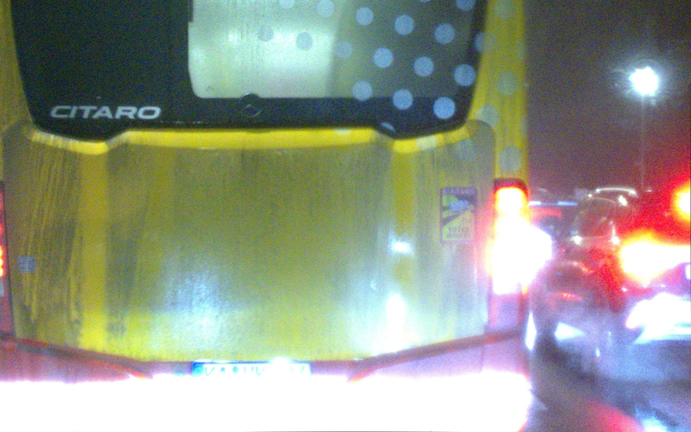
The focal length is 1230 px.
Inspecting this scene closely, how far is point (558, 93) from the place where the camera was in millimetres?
5367

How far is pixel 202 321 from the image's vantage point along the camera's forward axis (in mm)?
5365

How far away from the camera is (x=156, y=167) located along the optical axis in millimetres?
5351

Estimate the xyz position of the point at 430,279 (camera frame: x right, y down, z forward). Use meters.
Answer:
(0.38, 0.30, 5.38)

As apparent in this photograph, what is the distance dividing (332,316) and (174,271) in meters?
0.71

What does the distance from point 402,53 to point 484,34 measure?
37 centimetres

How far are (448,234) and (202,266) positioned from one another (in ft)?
3.55

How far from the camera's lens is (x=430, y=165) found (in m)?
5.36

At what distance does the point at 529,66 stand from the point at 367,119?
751mm

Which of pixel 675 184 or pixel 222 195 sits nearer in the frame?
pixel 222 195

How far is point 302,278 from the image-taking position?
5.35 metres

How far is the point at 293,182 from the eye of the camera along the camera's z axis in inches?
211

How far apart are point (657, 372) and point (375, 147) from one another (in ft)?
18.0

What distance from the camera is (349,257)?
538 centimetres

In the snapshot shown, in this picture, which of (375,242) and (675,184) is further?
(675,184)

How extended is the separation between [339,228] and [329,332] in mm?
454

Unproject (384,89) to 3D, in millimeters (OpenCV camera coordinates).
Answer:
(180, -529, 5386)

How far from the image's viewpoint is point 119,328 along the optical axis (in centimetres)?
535

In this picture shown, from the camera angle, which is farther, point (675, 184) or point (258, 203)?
point (675, 184)

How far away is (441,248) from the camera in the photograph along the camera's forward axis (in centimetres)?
538

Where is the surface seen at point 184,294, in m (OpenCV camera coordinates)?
(-0.69, 0.36, 5.34)
